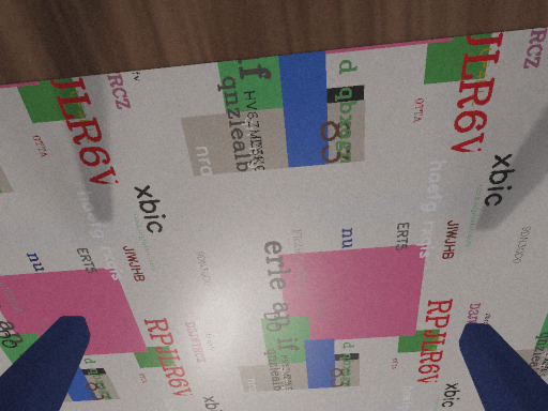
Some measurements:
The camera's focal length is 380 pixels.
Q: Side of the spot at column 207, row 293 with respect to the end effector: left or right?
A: Left.
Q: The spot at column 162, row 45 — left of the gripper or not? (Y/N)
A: Y.
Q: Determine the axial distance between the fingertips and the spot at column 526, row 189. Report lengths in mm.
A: 21 mm.
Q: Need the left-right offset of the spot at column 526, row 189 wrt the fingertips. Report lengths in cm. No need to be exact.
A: 7 cm right.
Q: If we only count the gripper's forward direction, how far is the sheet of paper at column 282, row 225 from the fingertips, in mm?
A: 21 mm.
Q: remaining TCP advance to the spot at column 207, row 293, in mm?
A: 21 mm.
